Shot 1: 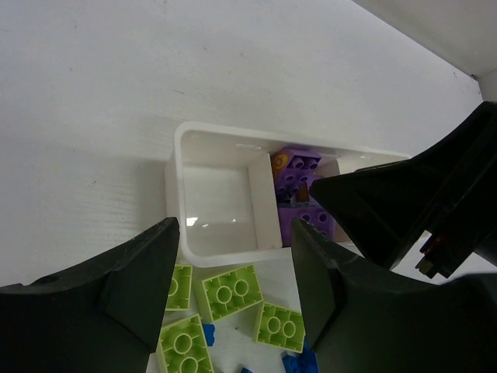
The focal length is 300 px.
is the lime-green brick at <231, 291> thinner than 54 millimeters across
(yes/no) yes
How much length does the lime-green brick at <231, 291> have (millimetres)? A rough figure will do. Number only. 49
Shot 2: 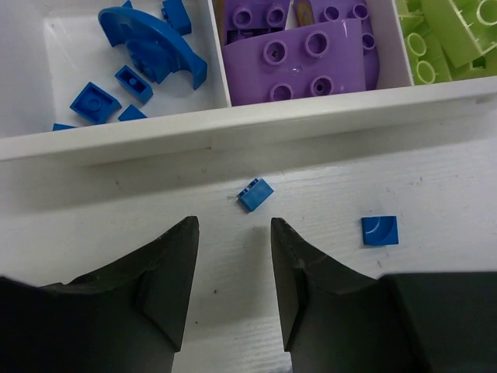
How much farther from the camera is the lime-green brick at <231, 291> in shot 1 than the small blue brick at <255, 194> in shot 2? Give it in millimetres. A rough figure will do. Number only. 82
